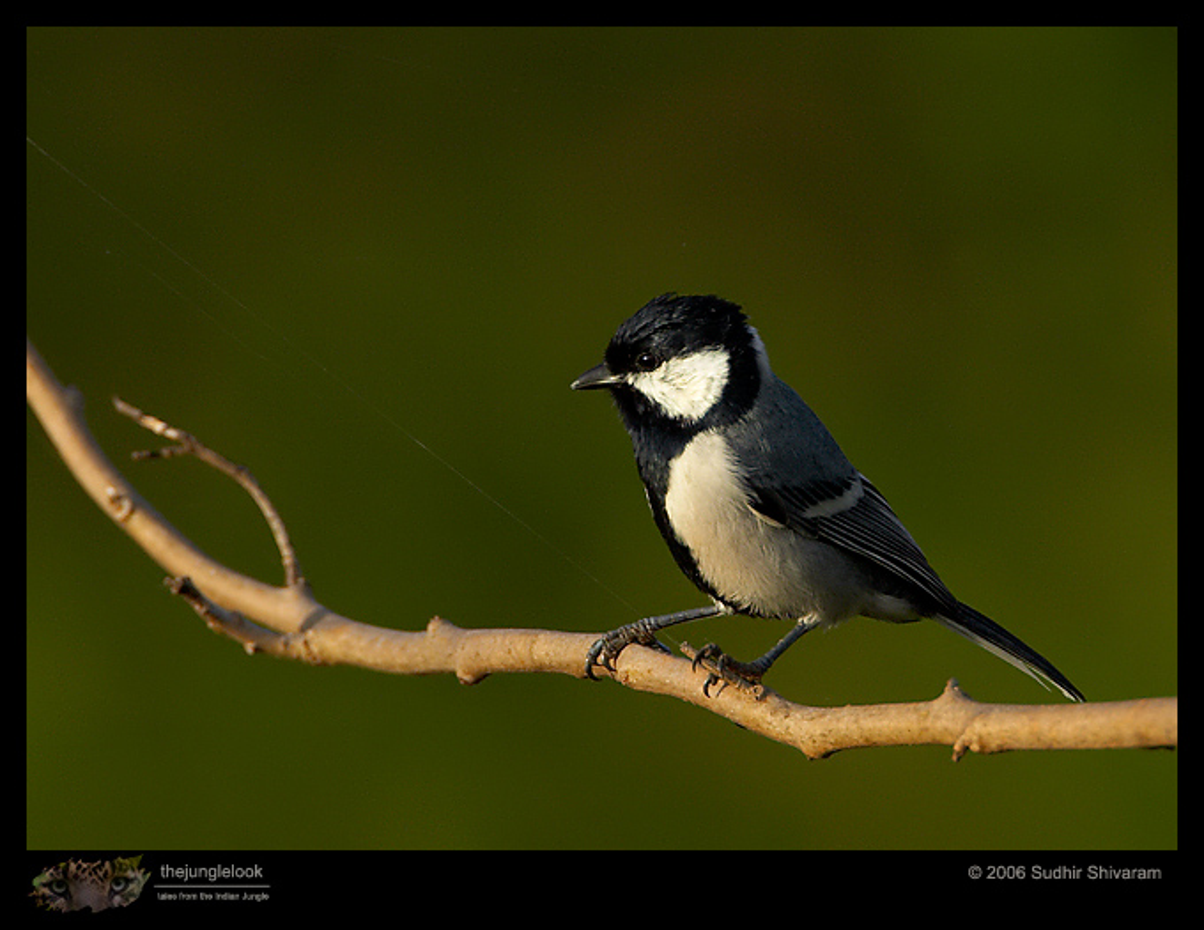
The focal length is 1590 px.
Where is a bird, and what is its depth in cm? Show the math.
Location: (762, 498)
Opposite edges: (613, 339), (1073, 700)
Size in pixels = sqrt((1073 - 613)^2 + (700 - 339)^2) = 585 px
Real size ≈ 13.0 cm
Depth = focal length * real size / size in pixels = 1590 * 13.0 / 585 = 35.3 cm
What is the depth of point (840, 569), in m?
0.36
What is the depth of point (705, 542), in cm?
34.7
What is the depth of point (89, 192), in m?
0.45
